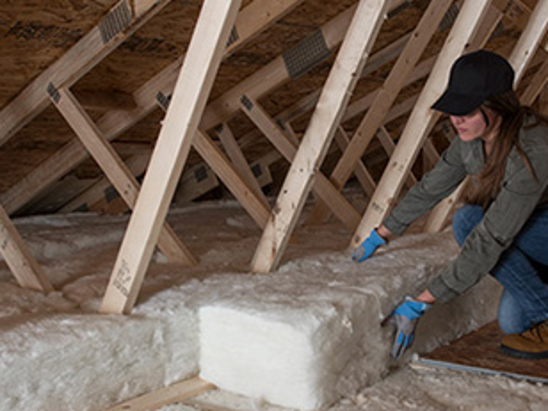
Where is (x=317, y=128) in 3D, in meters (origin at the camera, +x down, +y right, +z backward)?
(-0.26, 0.15, -2.61)

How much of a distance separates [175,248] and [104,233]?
81 centimetres

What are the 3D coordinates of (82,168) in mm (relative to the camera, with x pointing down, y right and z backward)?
(-202, -1021, -4316)

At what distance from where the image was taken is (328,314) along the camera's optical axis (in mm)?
2147

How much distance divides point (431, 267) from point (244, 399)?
2.85 feet

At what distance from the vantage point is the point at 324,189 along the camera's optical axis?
3635mm

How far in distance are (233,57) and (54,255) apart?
117cm

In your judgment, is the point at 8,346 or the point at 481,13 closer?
the point at 8,346

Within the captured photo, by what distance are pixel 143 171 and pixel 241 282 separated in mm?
2016

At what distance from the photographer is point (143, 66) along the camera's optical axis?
335 cm

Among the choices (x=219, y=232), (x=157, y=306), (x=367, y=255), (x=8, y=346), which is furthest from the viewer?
(x=219, y=232)

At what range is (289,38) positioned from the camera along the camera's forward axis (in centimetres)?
356

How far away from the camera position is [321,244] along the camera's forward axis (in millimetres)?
3463

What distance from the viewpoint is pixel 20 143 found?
371 centimetres

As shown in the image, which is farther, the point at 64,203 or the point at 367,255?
the point at 64,203

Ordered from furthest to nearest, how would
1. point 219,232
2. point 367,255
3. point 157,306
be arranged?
point 219,232 > point 367,255 > point 157,306

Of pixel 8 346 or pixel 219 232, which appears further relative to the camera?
pixel 219 232

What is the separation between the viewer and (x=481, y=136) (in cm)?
228

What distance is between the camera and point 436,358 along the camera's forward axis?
252cm

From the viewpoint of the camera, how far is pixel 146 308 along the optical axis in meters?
2.31

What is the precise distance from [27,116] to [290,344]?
64.6 inches

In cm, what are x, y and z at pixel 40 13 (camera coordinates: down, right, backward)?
(-64, -77, -266)

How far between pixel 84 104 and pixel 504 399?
6.82 feet
